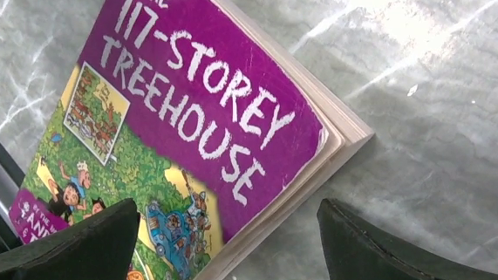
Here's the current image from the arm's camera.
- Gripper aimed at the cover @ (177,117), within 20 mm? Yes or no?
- No
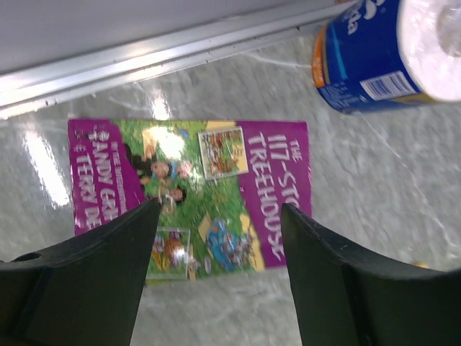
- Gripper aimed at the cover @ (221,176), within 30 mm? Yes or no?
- No
